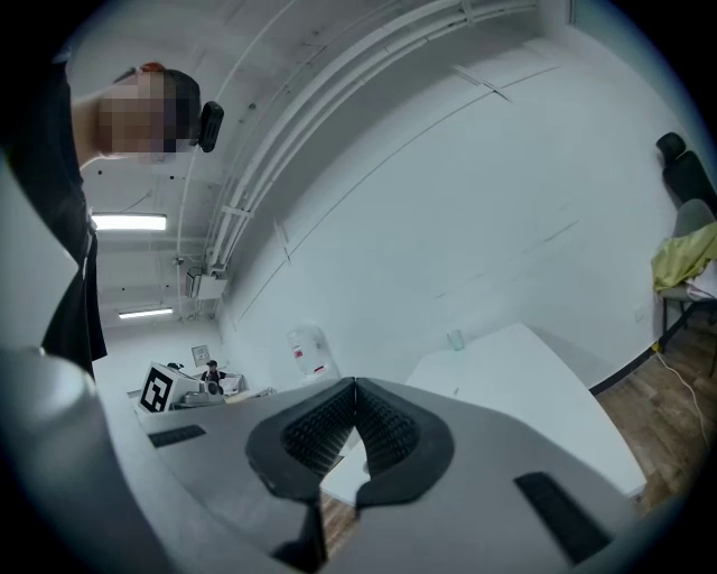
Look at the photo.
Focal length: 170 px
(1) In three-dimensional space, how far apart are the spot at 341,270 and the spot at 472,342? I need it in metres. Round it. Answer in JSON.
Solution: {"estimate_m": 1.0}
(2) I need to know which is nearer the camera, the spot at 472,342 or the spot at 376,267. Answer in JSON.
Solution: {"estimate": "spot at 472,342"}
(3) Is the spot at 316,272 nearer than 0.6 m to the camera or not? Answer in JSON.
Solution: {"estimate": false}
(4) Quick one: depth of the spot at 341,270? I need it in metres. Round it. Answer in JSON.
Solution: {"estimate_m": 1.4}
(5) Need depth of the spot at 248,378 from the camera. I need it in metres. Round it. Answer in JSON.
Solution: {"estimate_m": 2.9}
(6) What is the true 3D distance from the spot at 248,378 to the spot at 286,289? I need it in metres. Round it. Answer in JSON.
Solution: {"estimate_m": 2.6}
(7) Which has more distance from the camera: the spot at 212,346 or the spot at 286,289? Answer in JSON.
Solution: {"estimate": "spot at 212,346"}
